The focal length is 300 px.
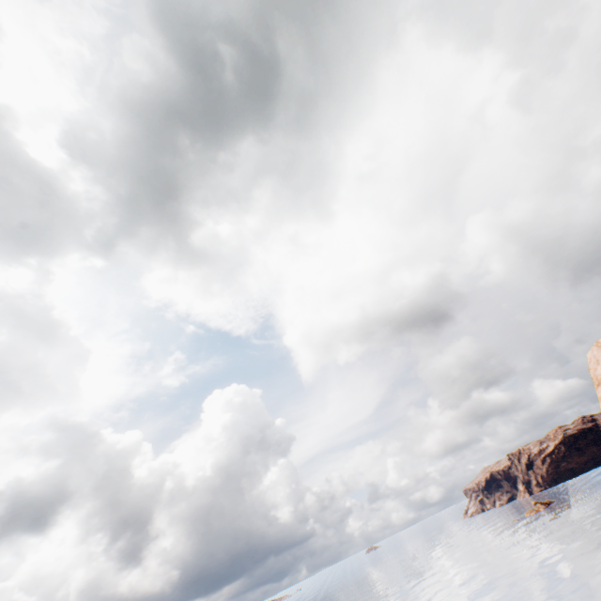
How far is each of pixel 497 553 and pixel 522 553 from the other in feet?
34.8

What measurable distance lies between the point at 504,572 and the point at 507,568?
1.63m

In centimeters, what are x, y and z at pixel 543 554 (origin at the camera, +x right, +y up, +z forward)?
(3925, -4108, 4859)

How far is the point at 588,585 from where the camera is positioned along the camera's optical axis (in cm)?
3256

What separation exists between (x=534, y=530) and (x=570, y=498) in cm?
2476

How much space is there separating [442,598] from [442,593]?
3.12 meters

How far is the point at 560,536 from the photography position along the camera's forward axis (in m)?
53.2

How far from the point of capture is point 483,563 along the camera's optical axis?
60.1m

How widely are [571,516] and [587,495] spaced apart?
735 inches

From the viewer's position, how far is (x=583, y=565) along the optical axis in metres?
37.7

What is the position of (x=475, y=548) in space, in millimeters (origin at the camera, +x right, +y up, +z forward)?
(44549, -63180, 76438)

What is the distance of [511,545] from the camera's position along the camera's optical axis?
208ft

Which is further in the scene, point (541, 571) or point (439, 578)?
point (439, 578)

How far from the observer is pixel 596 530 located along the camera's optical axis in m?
47.5

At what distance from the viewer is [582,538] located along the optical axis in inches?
1847

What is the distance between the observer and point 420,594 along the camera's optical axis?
198 ft

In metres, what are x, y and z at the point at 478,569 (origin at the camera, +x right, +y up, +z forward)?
(34.31, -51.87, 57.94)

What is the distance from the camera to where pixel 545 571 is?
41.8m

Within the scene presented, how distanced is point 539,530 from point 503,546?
8209mm
